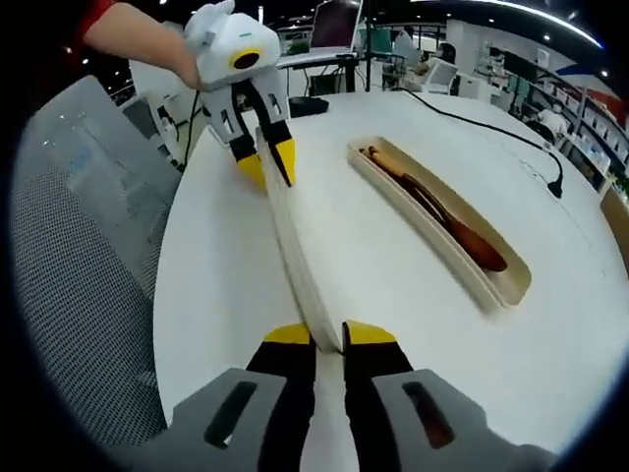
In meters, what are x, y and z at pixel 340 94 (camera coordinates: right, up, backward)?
(0.043, 0.374, -0.490)

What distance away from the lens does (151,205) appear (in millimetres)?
210

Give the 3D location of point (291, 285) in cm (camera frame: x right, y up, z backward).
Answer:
(-2.4, -4.1, -14.5)

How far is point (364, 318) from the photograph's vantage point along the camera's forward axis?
4.93 inches

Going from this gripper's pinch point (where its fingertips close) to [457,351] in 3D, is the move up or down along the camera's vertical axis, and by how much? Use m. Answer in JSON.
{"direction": "down", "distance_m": 0.026}

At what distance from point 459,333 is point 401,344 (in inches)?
1.74

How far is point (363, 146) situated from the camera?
243 mm

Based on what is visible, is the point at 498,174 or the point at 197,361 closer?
the point at 197,361

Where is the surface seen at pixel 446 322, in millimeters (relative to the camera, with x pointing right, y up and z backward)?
(83, -64, -115)

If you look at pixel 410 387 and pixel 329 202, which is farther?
pixel 329 202

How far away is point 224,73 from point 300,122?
24.1cm

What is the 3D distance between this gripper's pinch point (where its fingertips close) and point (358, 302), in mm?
14

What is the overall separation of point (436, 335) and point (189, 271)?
8.03 inches

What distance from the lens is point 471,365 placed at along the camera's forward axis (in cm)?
9.1

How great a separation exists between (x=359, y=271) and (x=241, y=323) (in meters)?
0.093

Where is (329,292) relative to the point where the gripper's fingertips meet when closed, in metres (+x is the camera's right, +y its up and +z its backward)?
(-0.008, 0.012, -0.012)

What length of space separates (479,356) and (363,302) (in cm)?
9.8

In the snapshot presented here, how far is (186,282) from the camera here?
14.8cm

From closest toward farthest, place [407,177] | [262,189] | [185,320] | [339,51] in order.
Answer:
[185,320] < [407,177] < [262,189] < [339,51]

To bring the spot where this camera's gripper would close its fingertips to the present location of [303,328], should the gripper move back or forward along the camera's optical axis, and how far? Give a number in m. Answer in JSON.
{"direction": "back", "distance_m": 0.031}

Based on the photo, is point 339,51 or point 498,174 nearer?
point 498,174

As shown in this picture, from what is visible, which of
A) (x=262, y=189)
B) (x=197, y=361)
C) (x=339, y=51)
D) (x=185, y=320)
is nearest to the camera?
(x=197, y=361)

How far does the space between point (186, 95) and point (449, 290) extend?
4.627m

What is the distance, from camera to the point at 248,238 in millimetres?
176

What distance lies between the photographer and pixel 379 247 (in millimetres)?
161

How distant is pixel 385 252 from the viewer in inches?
6.18

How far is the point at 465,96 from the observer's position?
2254 mm
